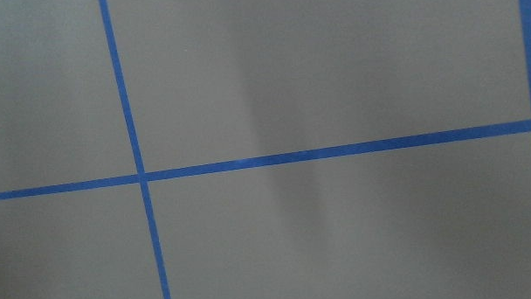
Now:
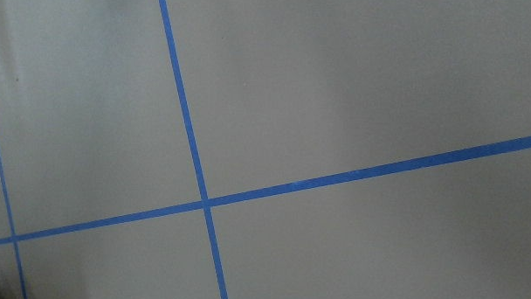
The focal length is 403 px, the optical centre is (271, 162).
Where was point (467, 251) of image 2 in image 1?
[448, 223]
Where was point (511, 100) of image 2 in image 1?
[504, 67]
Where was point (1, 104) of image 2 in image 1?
out of view
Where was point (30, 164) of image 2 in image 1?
out of view
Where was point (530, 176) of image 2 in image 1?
[517, 147]
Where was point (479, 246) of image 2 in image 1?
[460, 219]
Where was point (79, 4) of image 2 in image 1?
out of view
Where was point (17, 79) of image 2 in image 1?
out of view
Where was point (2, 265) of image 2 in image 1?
out of view
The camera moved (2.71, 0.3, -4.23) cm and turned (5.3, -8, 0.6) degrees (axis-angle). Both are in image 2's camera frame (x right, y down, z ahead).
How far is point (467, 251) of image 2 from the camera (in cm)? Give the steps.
Match in image 1: (448, 223)
Lens distortion: small
Without the rotation = (448, 223) rotated by (-5.3, 8, -0.6) degrees = (525, 266)
Parallax in x = 525 - 467 = 58 px
Pixels from centre = 525 - 271 = 254 px
Depth = (focal length · move right - pixels from centre · move ahead) / parallax = (403 · 2.71 - 254 · (-4.23)) / 58 = (1092.13 - (-1074.42)) / 58 = 2166.55 / 58 = 37.4 cm
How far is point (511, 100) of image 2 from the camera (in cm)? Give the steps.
Match in image 1: (504, 67)
Lens distortion: small
Without the rotation = (504, 67) rotated by (-5.3, 8, -0.6) degrees = (580, 95)
Parallax in x = 580 - 511 = 69 px
Pixels from centre = 580 - 271 = 309 px
Depth = (focal length · move right - pixels from centre · move ahead) / parallax = (403 · 2.71 - 309 · (-4.23)) / 69 = (1092.13 - (-1307.07)) / 69 = 2399.2 / 69 = 34.8 cm
